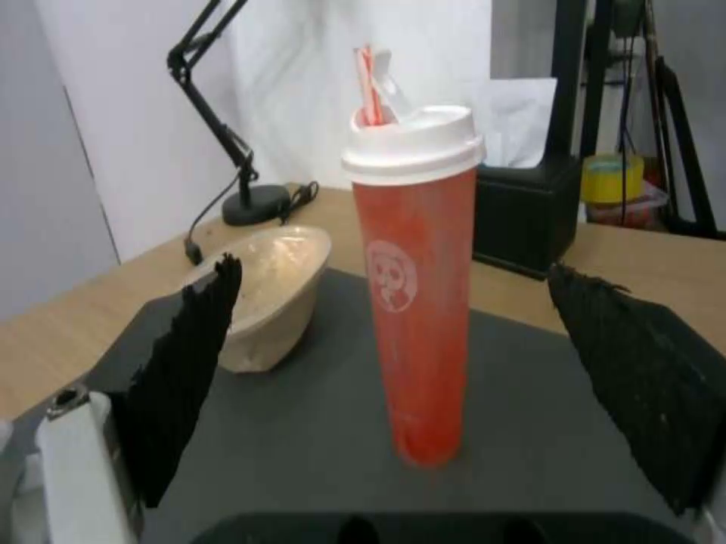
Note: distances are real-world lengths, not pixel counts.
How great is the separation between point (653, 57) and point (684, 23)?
1.309ft

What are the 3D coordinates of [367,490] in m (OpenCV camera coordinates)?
(0.004, 0.121, 0.275)

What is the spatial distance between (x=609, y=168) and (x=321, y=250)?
643 millimetres

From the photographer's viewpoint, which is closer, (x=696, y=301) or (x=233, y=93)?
(x=696, y=301)

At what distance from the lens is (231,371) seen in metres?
0.397

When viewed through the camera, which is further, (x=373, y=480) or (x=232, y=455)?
(x=232, y=455)

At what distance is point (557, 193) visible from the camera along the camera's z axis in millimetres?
436

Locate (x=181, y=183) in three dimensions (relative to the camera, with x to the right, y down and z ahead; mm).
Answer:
(-505, -188, 1025)

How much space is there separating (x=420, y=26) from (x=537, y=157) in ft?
0.981

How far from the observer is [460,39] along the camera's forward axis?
616 millimetres

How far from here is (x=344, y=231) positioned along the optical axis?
66.0 centimetres

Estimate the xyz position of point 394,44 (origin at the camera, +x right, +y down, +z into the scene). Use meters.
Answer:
(0.059, -0.324, 0.691)

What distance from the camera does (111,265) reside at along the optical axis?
102.4 centimetres

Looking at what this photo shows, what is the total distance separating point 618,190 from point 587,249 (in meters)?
0.310

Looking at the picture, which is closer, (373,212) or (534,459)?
(373,212)

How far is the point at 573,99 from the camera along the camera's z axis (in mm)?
650

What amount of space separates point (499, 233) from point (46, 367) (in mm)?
578

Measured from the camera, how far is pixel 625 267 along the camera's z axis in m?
0.457

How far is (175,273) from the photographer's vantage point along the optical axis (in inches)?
23.85

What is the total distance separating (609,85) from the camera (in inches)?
53.65

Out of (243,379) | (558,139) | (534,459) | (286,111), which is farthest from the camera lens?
(286,111)

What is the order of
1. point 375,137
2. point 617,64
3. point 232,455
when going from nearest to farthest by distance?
point 375,137
point 232,455
point 617,64

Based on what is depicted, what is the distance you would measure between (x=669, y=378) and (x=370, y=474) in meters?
0.238
